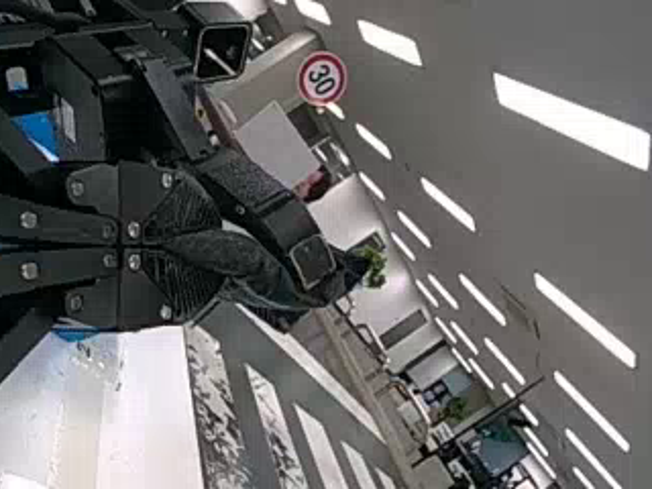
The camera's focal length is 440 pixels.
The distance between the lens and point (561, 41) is 242 cm.
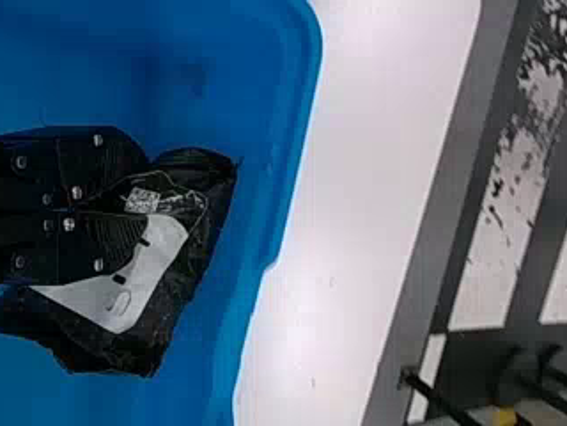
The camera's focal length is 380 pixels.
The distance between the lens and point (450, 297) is 164 cm.
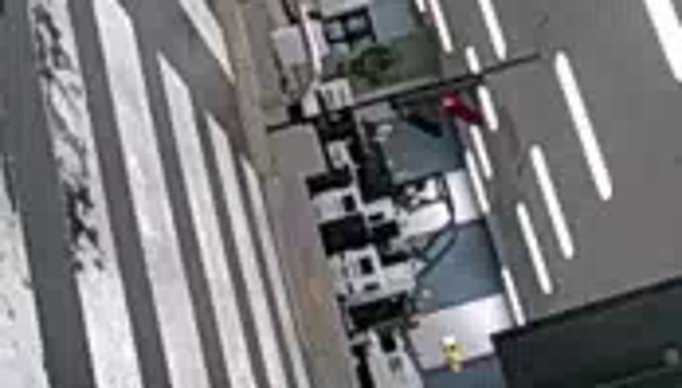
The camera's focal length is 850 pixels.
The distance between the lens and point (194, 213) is 455 cm.
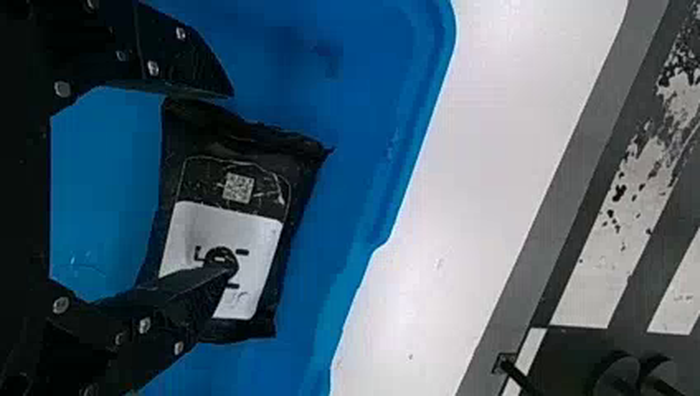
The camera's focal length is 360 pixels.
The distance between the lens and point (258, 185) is 19 cm.
